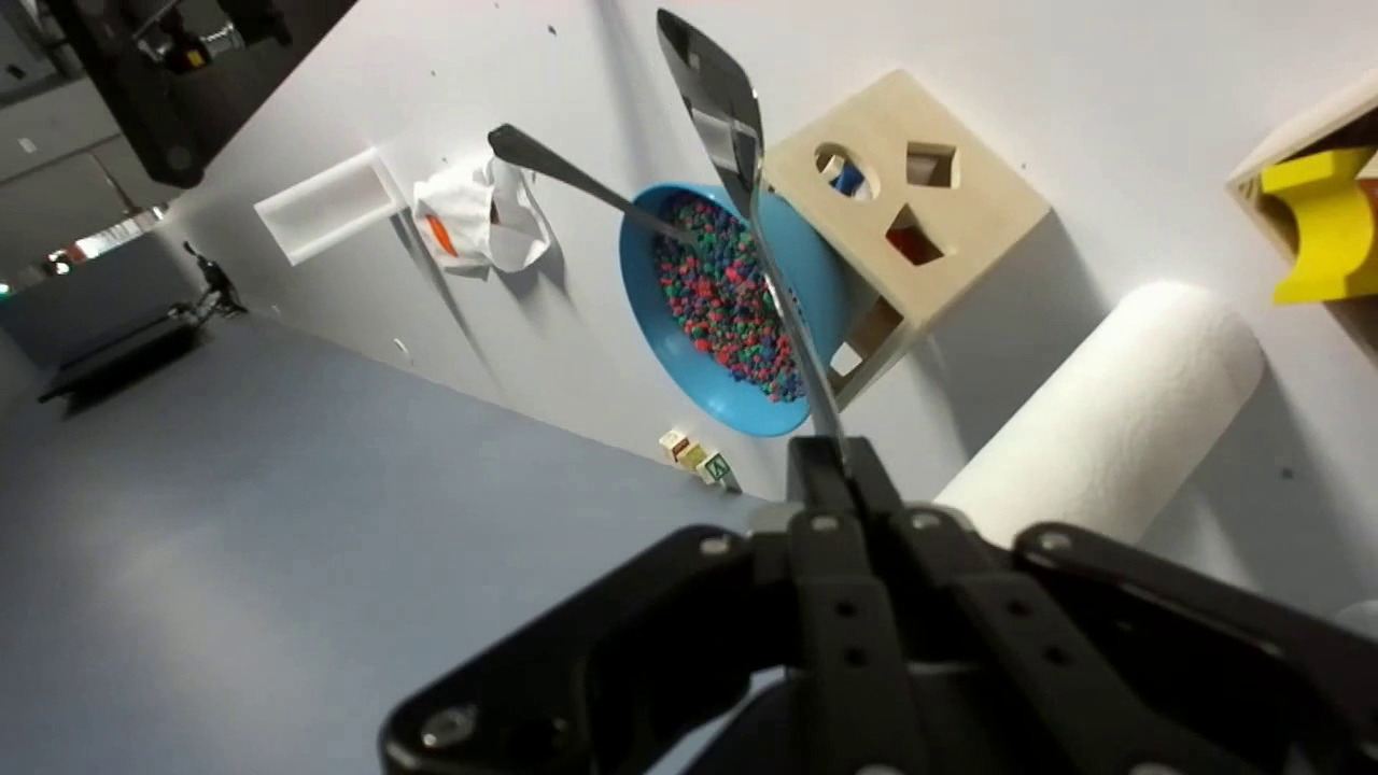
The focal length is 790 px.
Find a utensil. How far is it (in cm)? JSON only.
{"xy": [554, 170], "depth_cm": 50.3}
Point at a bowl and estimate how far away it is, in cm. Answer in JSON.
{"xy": [814, 249], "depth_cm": 46.4}
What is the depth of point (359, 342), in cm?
258.3
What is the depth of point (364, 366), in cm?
252.9
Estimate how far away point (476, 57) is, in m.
0.94
